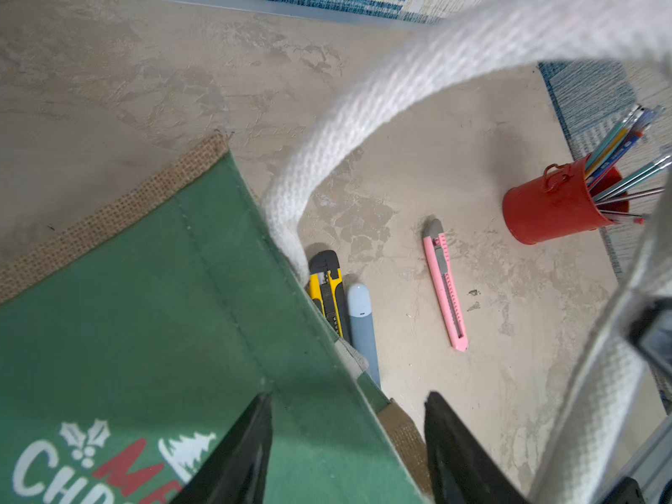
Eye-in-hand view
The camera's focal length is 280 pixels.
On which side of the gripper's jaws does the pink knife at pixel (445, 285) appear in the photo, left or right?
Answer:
Right
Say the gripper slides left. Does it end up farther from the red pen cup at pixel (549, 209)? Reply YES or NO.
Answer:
YES
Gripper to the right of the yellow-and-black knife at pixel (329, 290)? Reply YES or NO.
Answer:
YES
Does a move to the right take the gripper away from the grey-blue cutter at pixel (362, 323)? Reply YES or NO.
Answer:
NO
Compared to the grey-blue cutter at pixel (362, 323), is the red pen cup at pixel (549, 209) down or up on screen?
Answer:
Up
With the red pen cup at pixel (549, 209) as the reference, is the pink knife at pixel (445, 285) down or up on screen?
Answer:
Down
